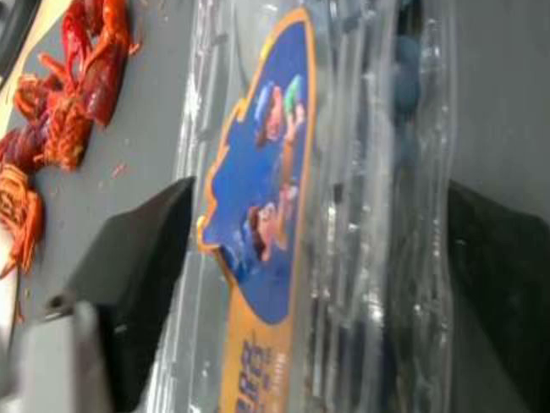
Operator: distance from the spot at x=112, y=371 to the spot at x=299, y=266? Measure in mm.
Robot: 58 millimeters
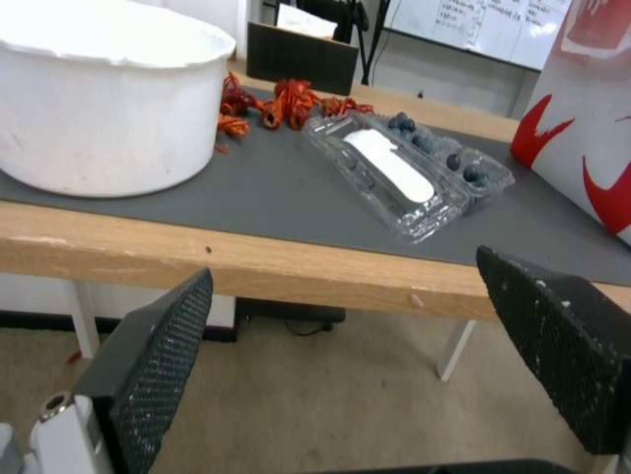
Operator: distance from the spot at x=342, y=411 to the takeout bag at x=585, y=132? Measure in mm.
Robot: 866 millimeters
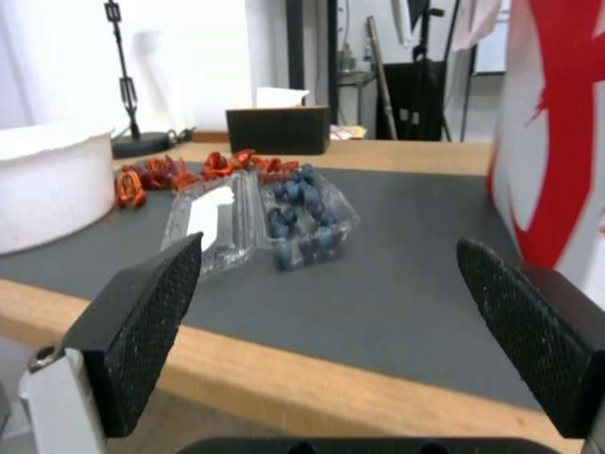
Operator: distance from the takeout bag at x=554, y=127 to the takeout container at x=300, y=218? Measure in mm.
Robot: 250 millimeters
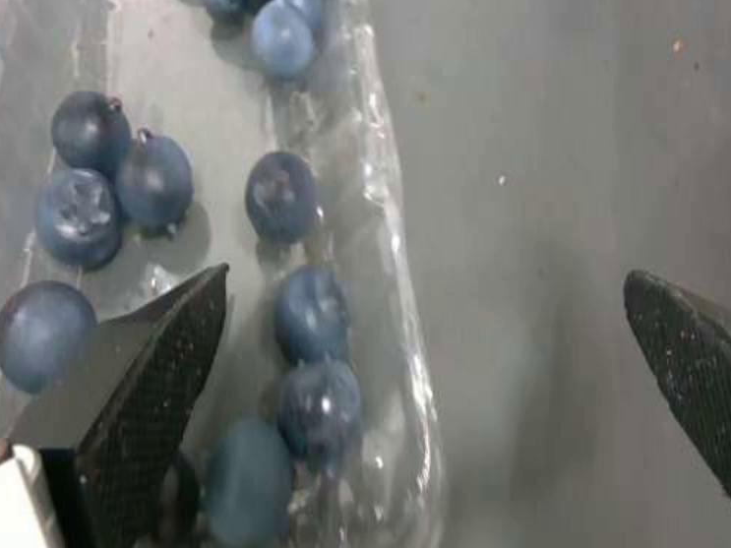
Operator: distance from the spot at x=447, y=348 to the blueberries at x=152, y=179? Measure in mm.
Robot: 88 millimeters
